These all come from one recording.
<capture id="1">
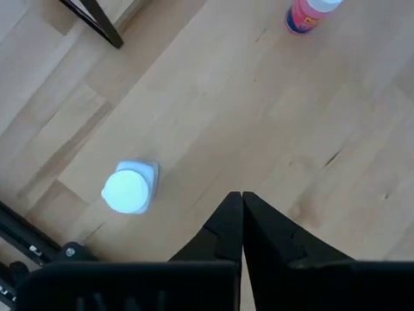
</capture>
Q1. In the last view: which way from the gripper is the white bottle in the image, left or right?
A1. left

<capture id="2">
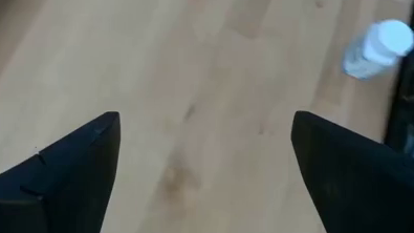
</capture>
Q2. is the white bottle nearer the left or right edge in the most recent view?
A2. right

